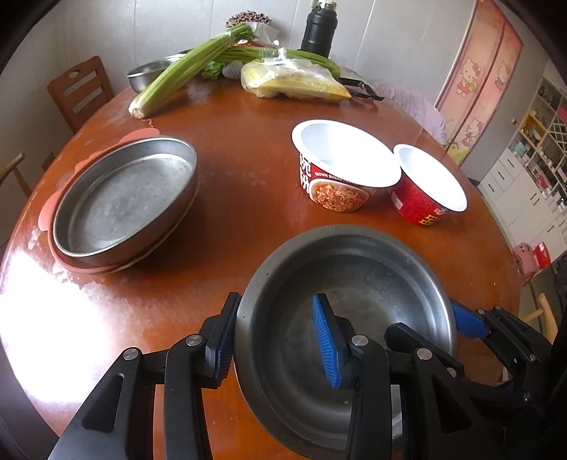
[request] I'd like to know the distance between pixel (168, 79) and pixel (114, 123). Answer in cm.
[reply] 12.8 centimetres
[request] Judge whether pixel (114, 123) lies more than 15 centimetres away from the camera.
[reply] yep
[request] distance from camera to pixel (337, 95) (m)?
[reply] 0.354 metres
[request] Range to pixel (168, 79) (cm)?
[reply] 25.7 centimetres
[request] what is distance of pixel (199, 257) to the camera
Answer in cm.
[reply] 16.1 centimetres
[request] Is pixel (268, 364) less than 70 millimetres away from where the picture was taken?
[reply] nope
